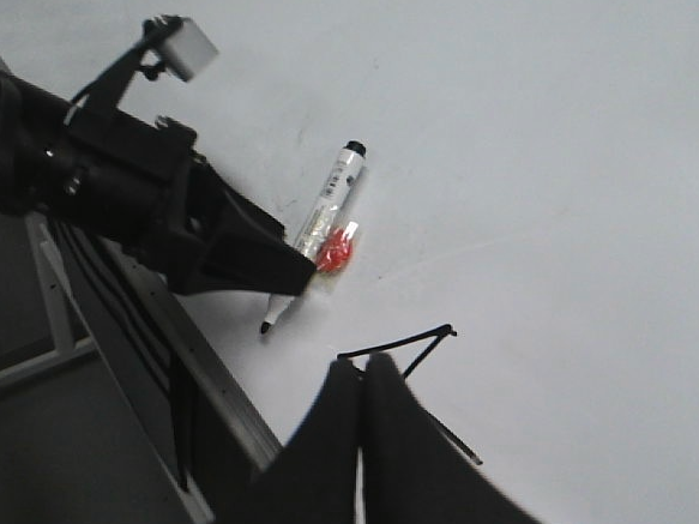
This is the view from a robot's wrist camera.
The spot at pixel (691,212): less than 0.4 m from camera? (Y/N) Y.
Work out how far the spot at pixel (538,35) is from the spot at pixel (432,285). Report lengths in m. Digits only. 0.158
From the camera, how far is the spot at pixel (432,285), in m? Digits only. 0.316
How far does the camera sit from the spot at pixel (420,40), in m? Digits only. 0.375
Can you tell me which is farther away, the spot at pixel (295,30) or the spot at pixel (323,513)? spot at pixel (295,30)
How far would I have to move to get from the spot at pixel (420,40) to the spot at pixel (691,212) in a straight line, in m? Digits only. 0.197
